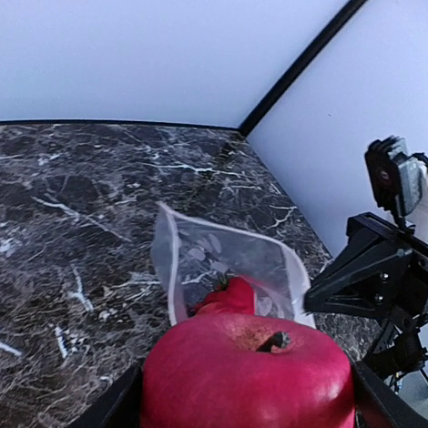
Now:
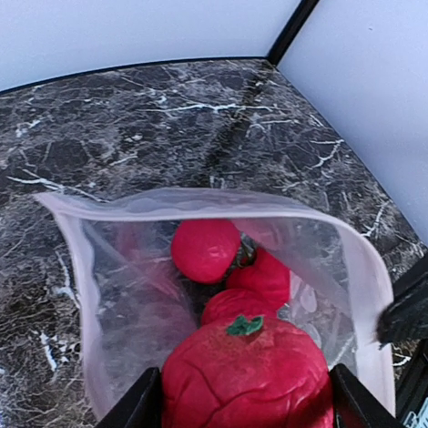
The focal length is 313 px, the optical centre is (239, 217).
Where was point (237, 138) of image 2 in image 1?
[212, 197]
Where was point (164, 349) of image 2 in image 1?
[153, 350]
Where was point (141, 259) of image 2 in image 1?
[137, 280]
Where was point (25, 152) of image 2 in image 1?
[47, 179]
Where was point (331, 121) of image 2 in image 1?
[287, 190]
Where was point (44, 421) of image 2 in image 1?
[52, 399]
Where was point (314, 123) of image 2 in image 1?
[273, 191]
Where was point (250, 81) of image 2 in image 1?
[225, 150]
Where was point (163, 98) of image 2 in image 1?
[156, 156]
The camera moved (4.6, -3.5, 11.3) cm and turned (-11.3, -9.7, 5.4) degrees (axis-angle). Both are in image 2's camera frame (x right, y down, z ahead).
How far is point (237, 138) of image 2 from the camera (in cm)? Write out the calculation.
In image 1: (212, 197)
Lens distortion: small
With the camera's turn undone = (212, 197) rotated by (11.3, 9.7, -5.4) degrees = (260, 134)
Parallax in x = 260 - 237 = 23 px
Pixels from centre = 260 - 239 = 21 px
Depth = (focal length · move right - pixels from centre · move ahead) / parallax = (313 · 4.6 - 21 · 11.3) / 23 = (1439.8 - 237.3) / 23 = 1202.5 / 23 = 52.3 cm
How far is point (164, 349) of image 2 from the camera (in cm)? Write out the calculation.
In image 1: (153, 350)
Lens distortion: too large to triangulate
Depth by eye ≈ 30.3 cm
